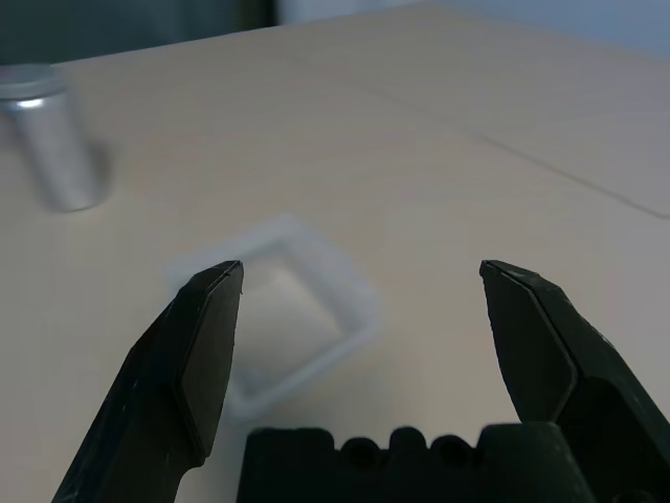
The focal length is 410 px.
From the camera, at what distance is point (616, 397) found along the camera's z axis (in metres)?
0.071

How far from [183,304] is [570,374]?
0.082m

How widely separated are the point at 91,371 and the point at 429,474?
10.11 inches

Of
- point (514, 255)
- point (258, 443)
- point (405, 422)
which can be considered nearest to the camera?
point (258, 443)

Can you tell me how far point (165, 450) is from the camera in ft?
0.256

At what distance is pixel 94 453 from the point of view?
0.209ft

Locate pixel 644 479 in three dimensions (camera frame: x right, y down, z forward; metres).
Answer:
(0.051, 0.037, 0.066)

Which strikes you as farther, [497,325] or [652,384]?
[652,384]

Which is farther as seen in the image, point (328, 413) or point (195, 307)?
point (328, 413)

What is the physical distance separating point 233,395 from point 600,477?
0.203 m

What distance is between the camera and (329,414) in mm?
235

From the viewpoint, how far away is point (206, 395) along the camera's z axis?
0.091 m

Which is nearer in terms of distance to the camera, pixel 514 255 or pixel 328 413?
pixel 328 413

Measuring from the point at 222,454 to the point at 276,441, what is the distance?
18.1 centimetres

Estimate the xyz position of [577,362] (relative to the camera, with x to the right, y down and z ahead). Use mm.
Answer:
(47, 21, 76)

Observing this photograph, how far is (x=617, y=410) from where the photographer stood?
0.070 meters

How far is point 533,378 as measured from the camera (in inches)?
3.59

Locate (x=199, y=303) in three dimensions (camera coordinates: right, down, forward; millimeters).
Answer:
(-30, 12, 96)

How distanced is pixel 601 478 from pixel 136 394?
85 mm

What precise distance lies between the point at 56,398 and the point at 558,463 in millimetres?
270

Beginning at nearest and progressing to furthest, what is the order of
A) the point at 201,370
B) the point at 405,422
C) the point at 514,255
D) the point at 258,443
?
1. the point at 258,443
2. the point at 201,370
3. the point at 405,422
4. the point at 514,255

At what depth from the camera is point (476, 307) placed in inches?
11.72

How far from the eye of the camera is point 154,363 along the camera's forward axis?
80 millimetres
